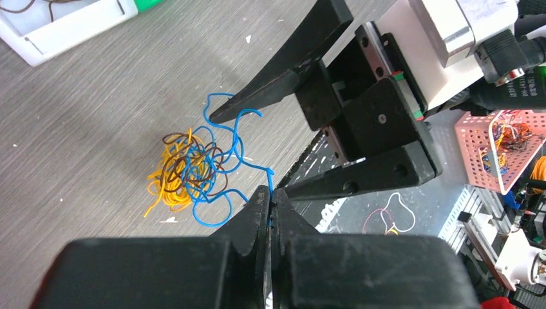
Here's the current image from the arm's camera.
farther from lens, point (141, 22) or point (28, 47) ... Point (141, 22)
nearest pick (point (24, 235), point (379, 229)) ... Point (24, 235)
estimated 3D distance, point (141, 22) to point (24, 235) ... 0.279 m
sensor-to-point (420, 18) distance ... 0.127 m
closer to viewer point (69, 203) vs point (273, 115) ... Point (69, 203)
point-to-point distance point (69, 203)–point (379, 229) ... 0.545 m
